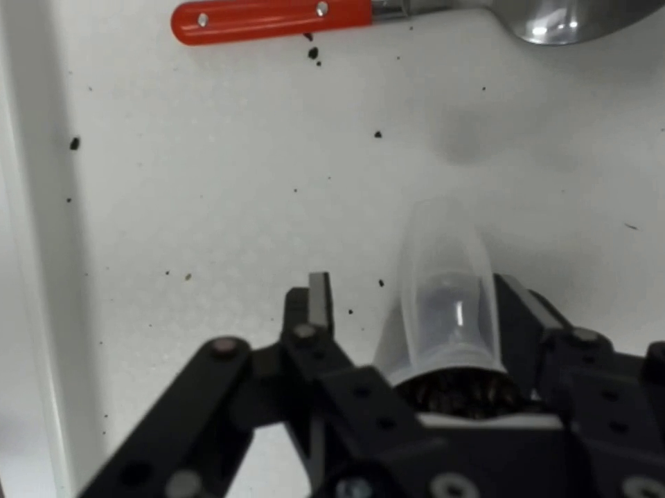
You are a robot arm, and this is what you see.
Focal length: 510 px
Query: Which is more close to camera, the surface at [270, 378] or the surface at [53, 212]?
Result: The surface at [270, 378].
Query: Kindly provide the distance between the surface at [530, 54] and the surface at [270, 378]. (in mm)
Result: 174 mm.
Query: Report the depth value at the surface at [40, 442]. (in mm)
Result: 327 mm.
Query: Work out how far the surface at [610, 113] is from the camera's viewpoint. (in mm)
Result: 213 mm.
Query: what is distance of the surface at [33, 434] to the camera
(in mm)
Result: 325 mm.
